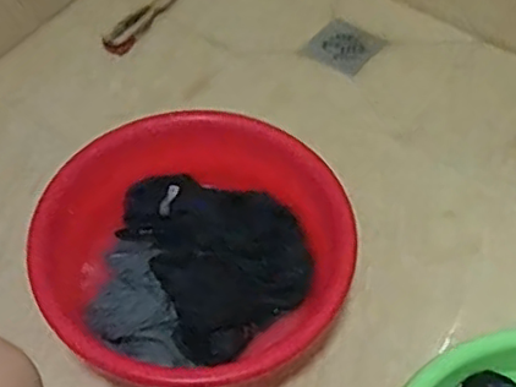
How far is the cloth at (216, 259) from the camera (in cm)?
95.3
